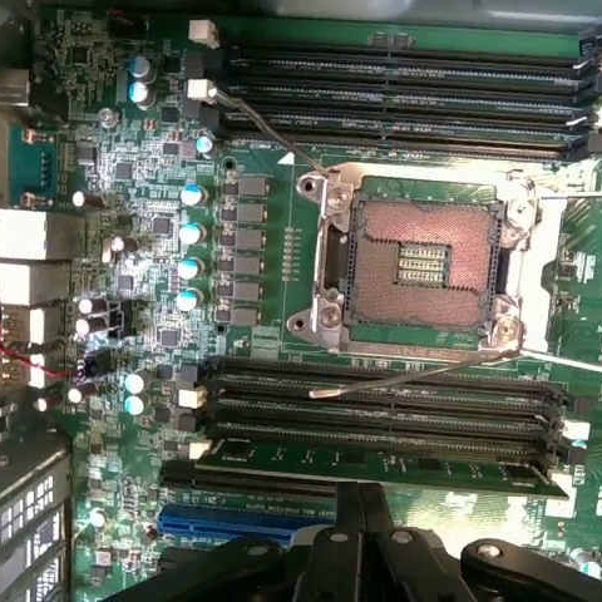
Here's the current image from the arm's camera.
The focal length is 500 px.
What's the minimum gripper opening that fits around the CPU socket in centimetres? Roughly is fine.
about 6cm
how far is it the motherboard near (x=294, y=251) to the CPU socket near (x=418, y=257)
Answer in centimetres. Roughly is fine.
about 5cm
